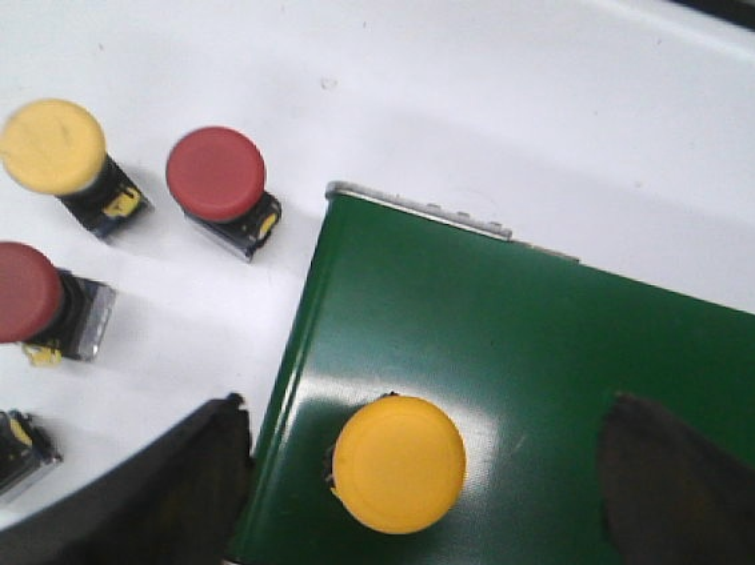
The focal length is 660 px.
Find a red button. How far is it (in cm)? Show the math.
Location: (215, 167)
Edge pixels: (182, 139), (249, 207)
Span in pixels = √((249 - 182)² + (207 - 139)²) = 95 px
Physical span ≈ 3.8 cm
Distance from the camera = focal length × physical span / span in pixels = 660 × 3.8 / 95 = 26.4 cm
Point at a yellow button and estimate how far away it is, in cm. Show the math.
Location: (398, 460)
Edge pixels: (398, 396), (398, 533)
Span in pixels = 533 - 396 = 137 px
Physical span ≈ 3.7 cm
Distance from the camera = focal length × physical span / span in pixels = 660 × 3.7 / 137 = 17.8 cm
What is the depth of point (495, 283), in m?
0.279
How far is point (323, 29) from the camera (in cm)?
36.2
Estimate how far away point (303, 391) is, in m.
0.259
